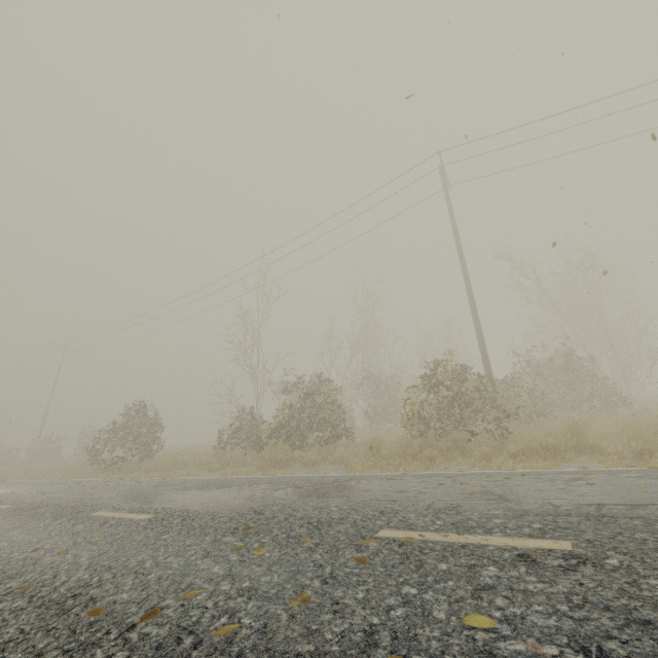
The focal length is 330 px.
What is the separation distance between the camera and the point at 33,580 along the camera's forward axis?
293cm

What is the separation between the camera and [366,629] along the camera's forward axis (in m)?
1.73

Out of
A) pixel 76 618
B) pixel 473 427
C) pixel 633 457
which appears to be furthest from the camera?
pixel 473 427

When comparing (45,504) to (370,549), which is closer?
(370,549)

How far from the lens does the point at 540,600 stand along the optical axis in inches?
70.8

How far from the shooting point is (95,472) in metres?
16.8

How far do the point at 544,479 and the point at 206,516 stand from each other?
15.2ft

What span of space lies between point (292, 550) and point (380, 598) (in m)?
1.14

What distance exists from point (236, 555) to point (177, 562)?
1.75ft

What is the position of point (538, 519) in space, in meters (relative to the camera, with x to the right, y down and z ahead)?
(1.88, 1.72, 2.96)

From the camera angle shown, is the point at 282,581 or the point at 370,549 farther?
the point at 370,549

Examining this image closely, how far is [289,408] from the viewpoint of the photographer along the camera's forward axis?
1337 cm

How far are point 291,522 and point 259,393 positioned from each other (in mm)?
16290

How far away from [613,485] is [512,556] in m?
2.58

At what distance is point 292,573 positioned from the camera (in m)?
2.46

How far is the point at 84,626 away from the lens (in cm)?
210

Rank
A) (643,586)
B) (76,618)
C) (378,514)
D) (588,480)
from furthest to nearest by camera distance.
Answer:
(588,480) → (378,514) → (76,618) → (643,586)

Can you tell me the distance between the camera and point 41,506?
6.62 metres

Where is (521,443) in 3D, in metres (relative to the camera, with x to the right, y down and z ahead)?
(4.49, 2.67, 7.67)

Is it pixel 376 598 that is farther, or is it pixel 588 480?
pixel 588 480

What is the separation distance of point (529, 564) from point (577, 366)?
15871 millimetres

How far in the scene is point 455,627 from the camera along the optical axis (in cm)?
167

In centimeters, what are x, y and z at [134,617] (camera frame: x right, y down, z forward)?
(-126, 187, 213)
